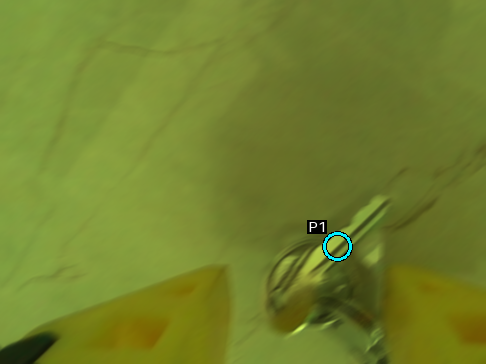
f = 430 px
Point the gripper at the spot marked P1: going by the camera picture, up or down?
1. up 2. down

1

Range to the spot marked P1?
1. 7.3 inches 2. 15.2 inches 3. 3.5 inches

3

